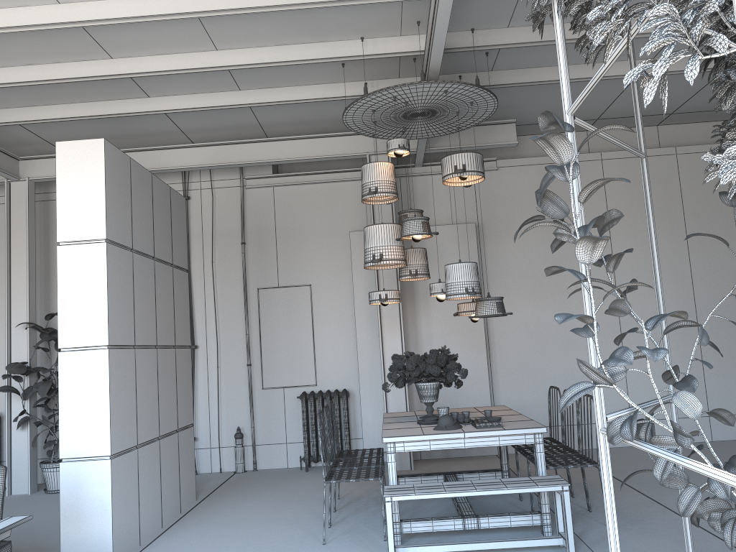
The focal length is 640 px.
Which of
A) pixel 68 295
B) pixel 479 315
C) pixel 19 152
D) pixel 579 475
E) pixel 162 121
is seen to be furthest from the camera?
pixel 19 152

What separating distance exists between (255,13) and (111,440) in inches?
137

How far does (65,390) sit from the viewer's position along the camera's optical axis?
4808mm

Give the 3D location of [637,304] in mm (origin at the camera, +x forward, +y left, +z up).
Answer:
(8327, -3517, -371)

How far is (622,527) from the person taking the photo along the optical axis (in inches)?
189

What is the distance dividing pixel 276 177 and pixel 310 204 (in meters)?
0.60

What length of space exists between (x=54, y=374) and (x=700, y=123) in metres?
9.54

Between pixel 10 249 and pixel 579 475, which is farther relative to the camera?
pixel 10 249

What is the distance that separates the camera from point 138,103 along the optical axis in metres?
6.92

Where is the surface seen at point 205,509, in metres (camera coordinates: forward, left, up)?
(6.25, 1.60, -2.29)

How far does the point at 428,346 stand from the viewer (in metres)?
8.18

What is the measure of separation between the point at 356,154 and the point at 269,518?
437 centimetres

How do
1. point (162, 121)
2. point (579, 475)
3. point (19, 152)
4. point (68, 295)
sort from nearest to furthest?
point (68, 295) < point (579, 475) < point (162, 121) < point (19, 152)

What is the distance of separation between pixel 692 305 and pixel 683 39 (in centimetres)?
788

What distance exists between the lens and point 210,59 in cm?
596

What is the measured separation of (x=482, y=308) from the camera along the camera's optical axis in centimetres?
560

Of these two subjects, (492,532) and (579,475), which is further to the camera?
(579,475)

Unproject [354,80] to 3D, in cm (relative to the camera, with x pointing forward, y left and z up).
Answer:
(684, 14, 210)

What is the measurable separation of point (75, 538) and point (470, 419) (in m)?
3.21

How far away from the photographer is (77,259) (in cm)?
492

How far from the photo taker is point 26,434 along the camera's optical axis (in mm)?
7748

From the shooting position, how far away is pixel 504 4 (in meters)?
5.50

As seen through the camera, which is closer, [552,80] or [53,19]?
[53,19]
